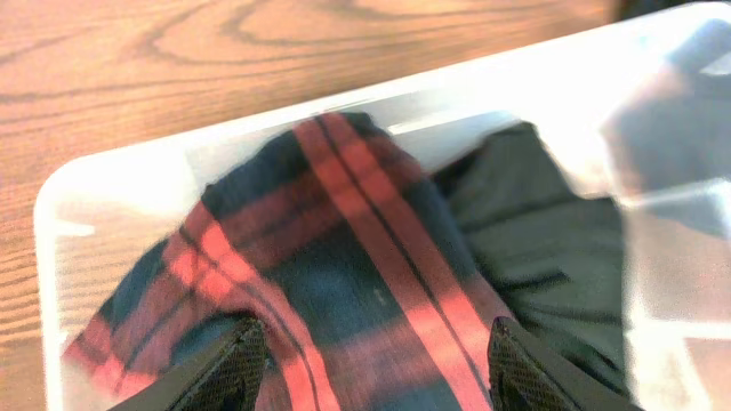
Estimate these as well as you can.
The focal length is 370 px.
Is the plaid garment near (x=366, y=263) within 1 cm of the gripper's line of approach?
No

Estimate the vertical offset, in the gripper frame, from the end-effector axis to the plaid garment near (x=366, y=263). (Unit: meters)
0.031 m down.

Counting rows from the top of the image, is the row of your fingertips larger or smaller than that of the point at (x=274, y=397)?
Smaller.

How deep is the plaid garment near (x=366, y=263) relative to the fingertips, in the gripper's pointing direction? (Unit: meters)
About 0.078 m.

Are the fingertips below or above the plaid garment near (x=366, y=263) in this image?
Below.

